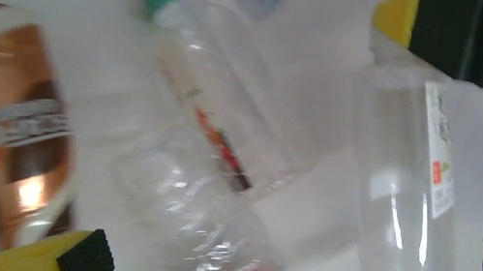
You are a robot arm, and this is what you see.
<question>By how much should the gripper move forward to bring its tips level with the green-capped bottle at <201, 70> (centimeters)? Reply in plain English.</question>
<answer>In the gripper's forward direction, the gap from the tips to the green-capped bottle at <201, 70> measures 16.3 cm.</answer>
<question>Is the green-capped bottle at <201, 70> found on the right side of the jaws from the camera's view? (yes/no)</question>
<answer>No</answer>
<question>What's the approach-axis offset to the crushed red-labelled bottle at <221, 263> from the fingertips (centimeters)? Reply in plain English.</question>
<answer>Along the tool axis, the crushed red-labelled bottle at <221, 263> sits beyond the tool tip by 8.1 cm.</answer>
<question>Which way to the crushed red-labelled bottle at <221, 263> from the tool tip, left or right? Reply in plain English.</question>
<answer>In this image, the crushed red-labelled bottle at <221, 263> sits on the gripper's left.</answer>
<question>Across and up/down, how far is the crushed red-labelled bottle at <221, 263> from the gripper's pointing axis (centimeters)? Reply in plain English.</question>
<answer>In the gripper's own frame, pointing the fingers straight at the crushed red-labelled bottle at <221, 263> calls for a shift of 3.9 cm to the left and 9.5 cm down.</answer>
